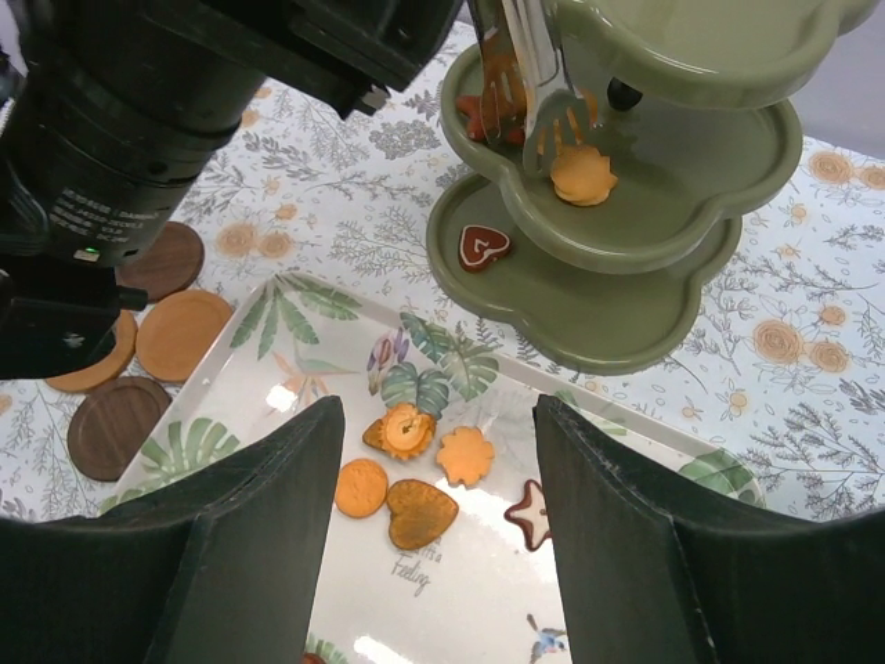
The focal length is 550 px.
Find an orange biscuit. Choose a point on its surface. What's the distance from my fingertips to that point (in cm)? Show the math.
Where the fingertips would meet: at (438, 408), depth ≈ 14.9 cm
Orange biscuit: at (361, 491), depth ≈ 40.6 cm
Forward = object depth - fingertip depth = 40.6 - 14.9 = 25.7 cm
Right of the fingertips ≈ -6.0 cm
Down from the fingertips ≈ 9.6 cm
Straight-line distance = √(forward² + right² + down²) = √(25.7² + (-6.0)² + 9.6²) = 28.1 cm
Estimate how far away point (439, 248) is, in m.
0.493
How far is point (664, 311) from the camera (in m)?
0.461
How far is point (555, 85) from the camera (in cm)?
25.6
